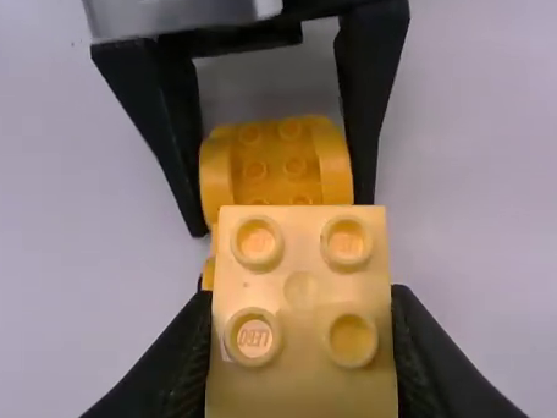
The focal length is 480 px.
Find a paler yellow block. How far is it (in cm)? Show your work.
Pixel: (302, 337)
Endpoints: (213, 317), (390, 317)
Span in pixels = 390 − 213 = 177 px
Real span ≈ 3.1 cm
Depth = focal length × real span ÷ span in pixels = 480 × 3.1 ÷ 177 = 8.4 cm
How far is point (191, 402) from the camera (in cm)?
7.3
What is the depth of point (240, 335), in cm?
8.1
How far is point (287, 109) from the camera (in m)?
0.222
